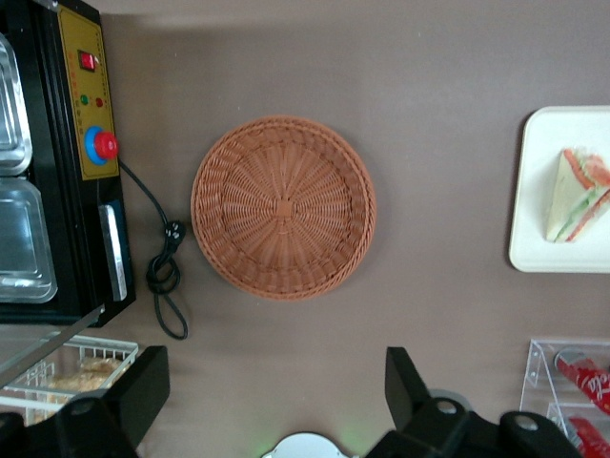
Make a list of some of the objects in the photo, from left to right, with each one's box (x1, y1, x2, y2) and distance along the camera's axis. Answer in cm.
1. black machine: [0, 0, 135, 326], 49.4 cm
2. clear plastic container: [0, 178, 57, 303], 58.2 cm
3. white wire basket: [0, 336, 139, 426], 70.1 cm
4. bread: [34, 357, 123, 423], 67.7 cm
5. round wicker basket: [191, 115, 376, 301], 61.6 cm
6. white square plate: [509, 106, 610, 273], 57.6 cm
7. clear plastic container: [519, 340, 610, 442], 68.1 cm
8. sandwich: [546, 148, 610, 242], 51.9 cm
9. red soda can: [555, 348, 610, 414], 60.7 cm

